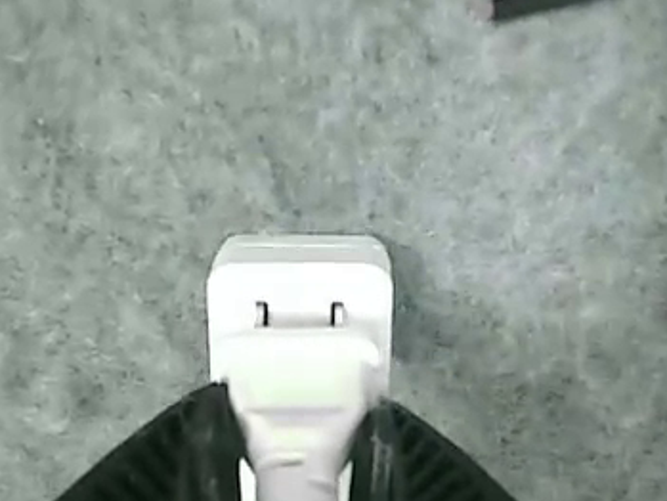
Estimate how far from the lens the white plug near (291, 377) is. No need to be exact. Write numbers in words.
thirteen centimetres
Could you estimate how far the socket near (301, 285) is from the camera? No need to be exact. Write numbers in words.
fourteen centimetres
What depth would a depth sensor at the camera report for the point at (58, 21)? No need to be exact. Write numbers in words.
fourteen centimetres
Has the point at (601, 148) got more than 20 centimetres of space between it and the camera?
nope
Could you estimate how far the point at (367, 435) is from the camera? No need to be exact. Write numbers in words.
twelve centimetres
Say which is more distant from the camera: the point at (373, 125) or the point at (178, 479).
the point at (373, 125)
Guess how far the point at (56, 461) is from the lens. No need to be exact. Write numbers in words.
seventeen centimetres
